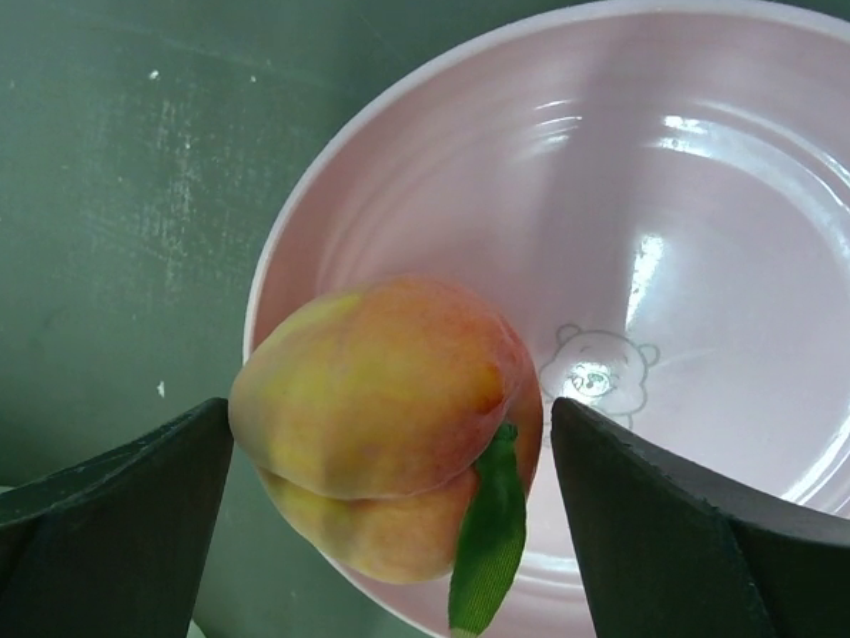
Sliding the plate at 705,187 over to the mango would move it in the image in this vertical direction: down.
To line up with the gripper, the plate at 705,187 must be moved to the left in this image.
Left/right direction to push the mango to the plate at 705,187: right.
